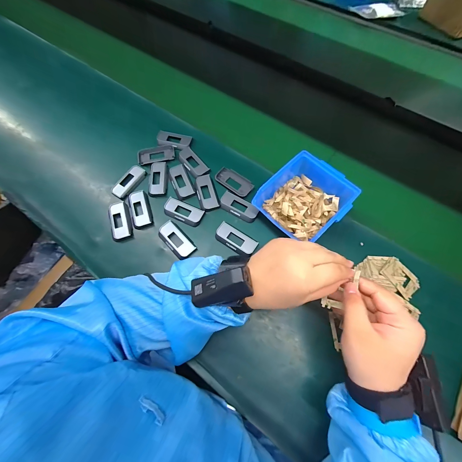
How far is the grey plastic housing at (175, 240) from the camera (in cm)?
39.4
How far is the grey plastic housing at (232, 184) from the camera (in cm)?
43.2
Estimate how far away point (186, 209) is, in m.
0.408
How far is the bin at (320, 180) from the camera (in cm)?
38.2
